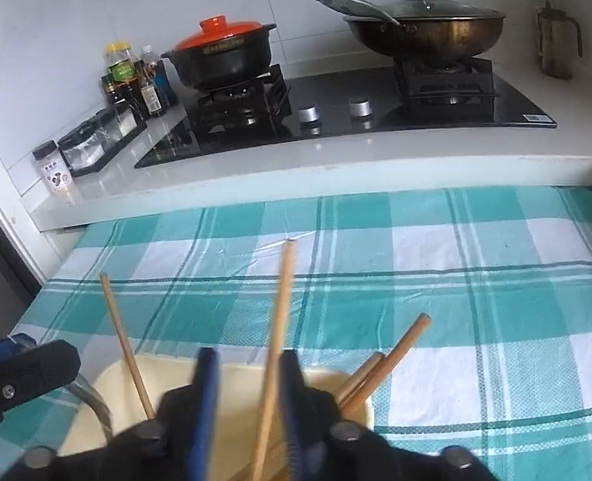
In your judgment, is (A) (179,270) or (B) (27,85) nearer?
(A) (179,270)

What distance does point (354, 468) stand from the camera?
0.065 meters

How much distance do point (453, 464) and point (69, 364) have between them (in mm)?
142

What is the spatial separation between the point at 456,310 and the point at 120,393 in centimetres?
29.6

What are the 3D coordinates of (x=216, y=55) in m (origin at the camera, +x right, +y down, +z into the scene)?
(-0.142, -0.357, 0.635)

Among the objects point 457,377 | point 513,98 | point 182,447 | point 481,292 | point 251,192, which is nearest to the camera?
point 182,447

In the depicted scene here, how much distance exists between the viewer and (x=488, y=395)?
0.254 m

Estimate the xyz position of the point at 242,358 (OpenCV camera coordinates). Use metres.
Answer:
(-0.050, 0.112, 0.337)

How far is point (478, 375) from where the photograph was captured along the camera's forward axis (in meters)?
0.272

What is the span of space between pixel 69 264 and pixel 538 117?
0.822 m

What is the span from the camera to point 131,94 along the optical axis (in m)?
0.895

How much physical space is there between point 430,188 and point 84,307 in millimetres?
500

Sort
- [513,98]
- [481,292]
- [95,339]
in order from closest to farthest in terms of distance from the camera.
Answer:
[481,292]
[95,339]
[513,98]

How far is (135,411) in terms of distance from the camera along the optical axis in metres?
0.189

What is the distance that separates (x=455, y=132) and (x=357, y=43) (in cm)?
52.8

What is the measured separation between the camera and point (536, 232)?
15.06 inches

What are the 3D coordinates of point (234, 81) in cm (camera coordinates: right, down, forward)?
(-11.7, -32.4, 69.8)

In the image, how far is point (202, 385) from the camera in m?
0.097

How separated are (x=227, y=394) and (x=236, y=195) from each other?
38.3cm

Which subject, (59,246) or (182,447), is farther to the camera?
(59,246)

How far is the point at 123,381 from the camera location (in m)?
0.192

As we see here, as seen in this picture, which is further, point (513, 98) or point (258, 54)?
point (258, 54)

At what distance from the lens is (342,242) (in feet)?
1.449
